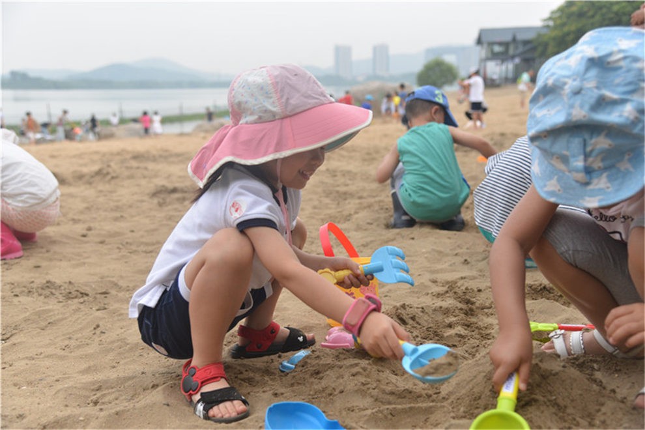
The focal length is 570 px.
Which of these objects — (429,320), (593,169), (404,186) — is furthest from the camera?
(404,186)

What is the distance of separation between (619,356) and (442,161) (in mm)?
2232

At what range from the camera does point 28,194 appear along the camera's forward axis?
381 centimetres

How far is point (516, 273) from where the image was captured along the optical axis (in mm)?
1525

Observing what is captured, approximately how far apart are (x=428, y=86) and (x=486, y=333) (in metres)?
2.72

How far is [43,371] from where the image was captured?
6.89 ft

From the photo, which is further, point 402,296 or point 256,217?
point 402,296

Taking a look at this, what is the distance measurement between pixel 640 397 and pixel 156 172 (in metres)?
6.18

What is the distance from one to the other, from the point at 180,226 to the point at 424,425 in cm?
99

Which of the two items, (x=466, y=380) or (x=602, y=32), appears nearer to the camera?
(x=602, y=32)

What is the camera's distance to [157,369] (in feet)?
6.85

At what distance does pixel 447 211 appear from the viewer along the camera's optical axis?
376cm

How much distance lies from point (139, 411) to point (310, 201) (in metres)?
3.48

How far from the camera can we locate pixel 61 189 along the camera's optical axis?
6133mm

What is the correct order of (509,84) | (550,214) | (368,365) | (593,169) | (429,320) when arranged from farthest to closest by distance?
(509,84) > (429,320) > (368,365) > (550,214) > (593,169)

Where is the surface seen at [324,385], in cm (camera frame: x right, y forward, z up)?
(1, 179, -53)

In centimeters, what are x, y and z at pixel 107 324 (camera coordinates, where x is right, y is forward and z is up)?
(-97, 260, -50)

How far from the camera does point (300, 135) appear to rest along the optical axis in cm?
176

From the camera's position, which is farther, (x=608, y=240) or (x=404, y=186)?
(x=404, y=186)

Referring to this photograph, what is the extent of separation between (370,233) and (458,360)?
250cm

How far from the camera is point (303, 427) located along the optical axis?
1539 mm

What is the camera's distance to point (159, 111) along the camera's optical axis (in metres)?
44.7

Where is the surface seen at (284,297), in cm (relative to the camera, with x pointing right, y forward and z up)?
(-19, 285, -41)
